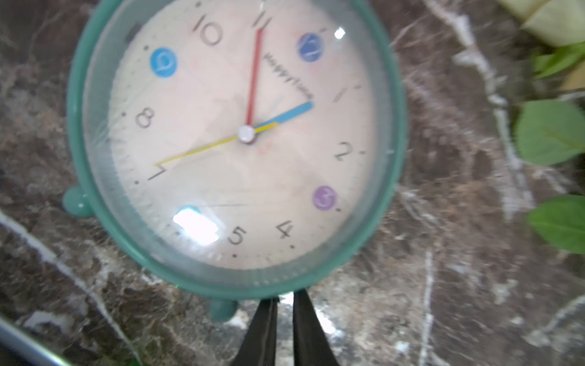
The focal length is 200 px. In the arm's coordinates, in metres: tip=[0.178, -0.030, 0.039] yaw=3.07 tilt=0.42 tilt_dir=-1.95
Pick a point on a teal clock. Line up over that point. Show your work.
Teal clock: at (236, 109)
Spot straight below the gripper: (279, 268)
Gap right in the picture ≈ -0.022 m
Gap up in the picture ≈ 0.081 m
Picture right, in the arm's axes = (cos(yaw), sin(yaw)) = (cos(3.07), sin(3.07)) = (-0.997, 0.072)
Picture up, in the arm's axes = (-sin(yaw), cos(yaw)) = (-0.072, -0.997)
Move = gap right × picture right + gap up × picture up = -0.022 × (-0.997, 0.072) + 0.081 × (-0.072, -0.997) = (0.016, -0.082) m
New position = tip + move = (0.178, -0.030) + (0.016, -0.082) = (0.194, -0.112) m
Length of the move = √(0.016² + (-0.082)²) = 0.084 m
Lined up already (within 0.02 m)? 0.084 ≥ 0.02, so no
